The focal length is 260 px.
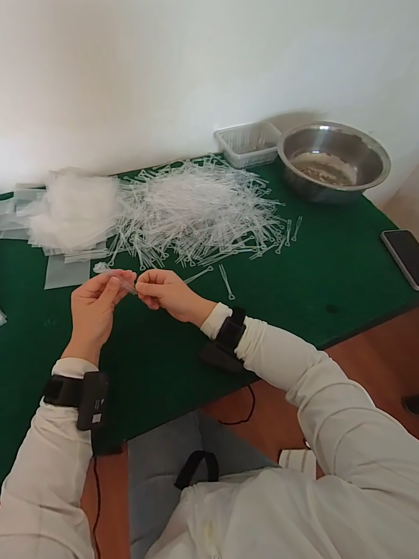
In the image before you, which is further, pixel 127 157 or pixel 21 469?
pixel 127 157

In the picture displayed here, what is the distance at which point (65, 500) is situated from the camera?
12.16 inches

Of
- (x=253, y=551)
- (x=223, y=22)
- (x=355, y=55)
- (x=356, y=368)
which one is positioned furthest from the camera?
(x=356, y=368)

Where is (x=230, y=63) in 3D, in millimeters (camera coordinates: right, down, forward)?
(56, -581, 703)

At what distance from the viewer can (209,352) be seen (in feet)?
1.365

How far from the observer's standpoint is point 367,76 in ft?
2.503

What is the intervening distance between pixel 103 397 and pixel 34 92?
2.283 ft

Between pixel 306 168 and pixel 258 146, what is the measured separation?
15.6cm

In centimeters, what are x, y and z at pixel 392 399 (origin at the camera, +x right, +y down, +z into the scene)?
(79.9, 52.2, 113.7)

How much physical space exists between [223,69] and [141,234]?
0.518 meters

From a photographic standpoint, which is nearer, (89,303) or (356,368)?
(89,303)

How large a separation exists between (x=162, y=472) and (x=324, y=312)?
0.430m

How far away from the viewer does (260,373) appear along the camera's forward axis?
16.29 inches

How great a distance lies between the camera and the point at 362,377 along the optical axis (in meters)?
1.227

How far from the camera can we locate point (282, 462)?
951mm

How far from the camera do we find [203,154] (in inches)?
29.71

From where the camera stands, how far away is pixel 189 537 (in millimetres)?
285

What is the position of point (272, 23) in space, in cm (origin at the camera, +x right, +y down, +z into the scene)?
(16.5, -66.3, 67.8)

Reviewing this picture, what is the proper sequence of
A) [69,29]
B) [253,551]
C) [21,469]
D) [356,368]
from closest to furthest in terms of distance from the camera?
[253,551] → [21,469] → [69,29] → [356,368]

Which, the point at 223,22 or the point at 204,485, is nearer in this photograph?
the point at 204,485

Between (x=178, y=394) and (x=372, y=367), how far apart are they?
107.6 centimetres

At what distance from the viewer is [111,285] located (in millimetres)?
402
